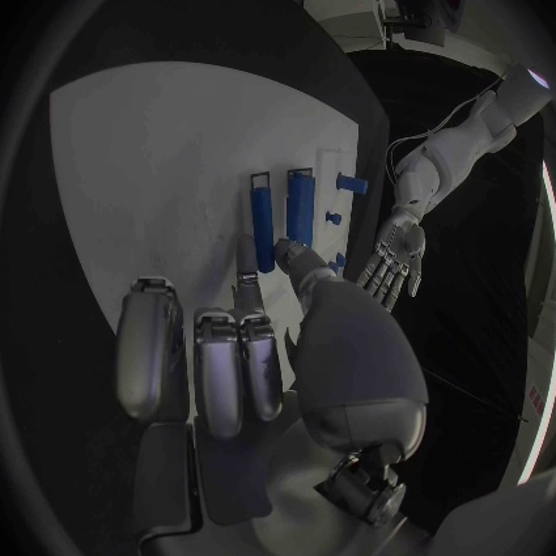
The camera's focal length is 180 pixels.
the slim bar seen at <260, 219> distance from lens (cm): 13.1
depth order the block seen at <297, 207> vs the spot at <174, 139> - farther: block seen at <297, 207>
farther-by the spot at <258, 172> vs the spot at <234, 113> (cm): 3.2
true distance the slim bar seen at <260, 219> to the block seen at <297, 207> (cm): 4.1
